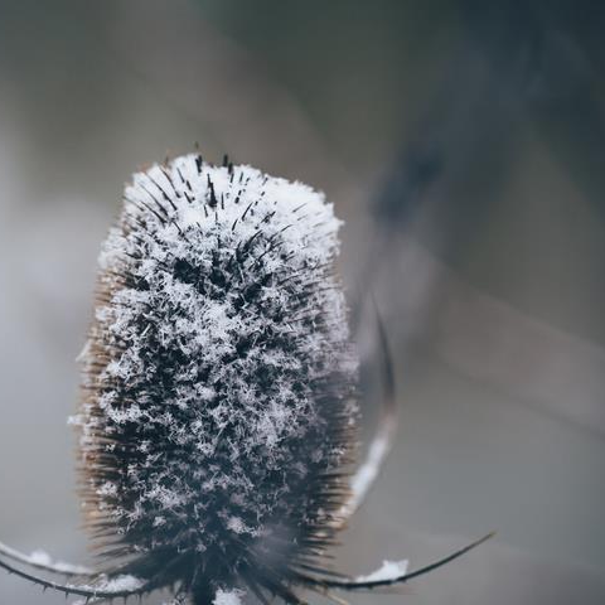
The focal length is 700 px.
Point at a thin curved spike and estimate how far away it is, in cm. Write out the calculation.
Pixel: (382, 429)
Edges: (349, 519), (372, 298)
Apparent size = sqrt((372 - 349)^2 + (519 - 298)^2) = 222 px
Actual size ≈ 3.6 cm
Depth = focal length * actual size / apparent size = 700 * 3.6 / 222 = 11.4 cm
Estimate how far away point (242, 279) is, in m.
0.098
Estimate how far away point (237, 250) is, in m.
0.097
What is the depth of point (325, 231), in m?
0.103
